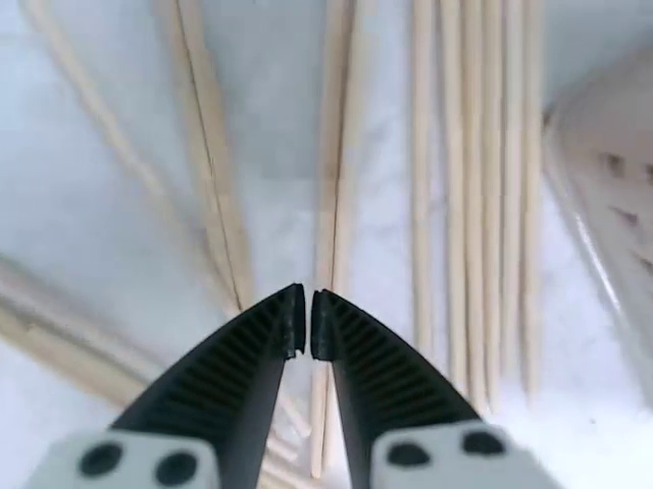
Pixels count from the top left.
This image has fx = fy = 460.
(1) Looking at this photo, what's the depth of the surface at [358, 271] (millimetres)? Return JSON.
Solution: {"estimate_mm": 163}
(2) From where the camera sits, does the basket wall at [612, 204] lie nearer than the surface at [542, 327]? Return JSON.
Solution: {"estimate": true}
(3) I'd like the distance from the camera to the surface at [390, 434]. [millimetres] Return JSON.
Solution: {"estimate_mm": 80}
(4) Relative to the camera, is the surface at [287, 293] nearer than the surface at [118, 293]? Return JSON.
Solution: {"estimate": true}
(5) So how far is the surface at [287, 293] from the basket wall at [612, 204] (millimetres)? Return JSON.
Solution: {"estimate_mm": 103}
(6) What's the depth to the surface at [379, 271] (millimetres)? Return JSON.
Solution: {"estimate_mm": 163}
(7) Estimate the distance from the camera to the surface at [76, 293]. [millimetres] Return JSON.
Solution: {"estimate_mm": 162}
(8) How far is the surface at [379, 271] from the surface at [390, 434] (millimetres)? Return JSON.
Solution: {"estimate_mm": 86}
